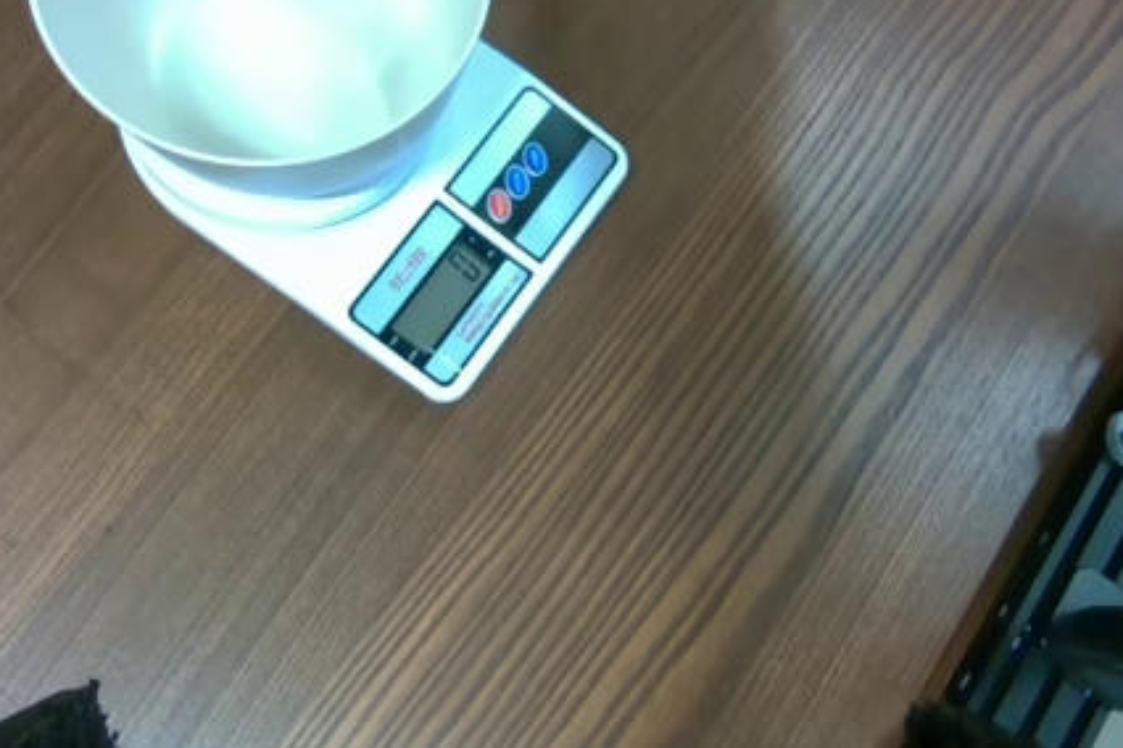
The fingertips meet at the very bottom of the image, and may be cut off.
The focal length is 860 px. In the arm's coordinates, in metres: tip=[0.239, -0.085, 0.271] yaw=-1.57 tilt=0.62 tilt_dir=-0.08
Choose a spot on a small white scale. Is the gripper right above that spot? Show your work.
Small white scale: pixel (423, 275)
Going straight down, the gripper lands at: (483, 623)
Offset right in the picture ≈ -0.029 m
Offset up in the picture ≈ 0.152 m
Picture right, in the arm's axes = (cos(yaw), sin(yaw)) = (cos(-1.57), sin(-1.57)) = (0.001, -1.000)
Picture up, in the arm's axes = (-sin(yaw), cos(yaw)) = (1.000, 0.001)
Move = offset right × picture right + offset up × picture up = -0.029 × (0.001, -1.000) + 0.152 × (1.000, 0.001) = (0.152, 0.029) m
Goal = tip + move = (0.239, -0.085) + (0.152, 0.029) = (0.391, -0.056) m
Length of the move = √(0.152² + 0.029²) = 0.155 m
Lined up (within 0.02 m)? 0.155 ≥ 0.02, so no
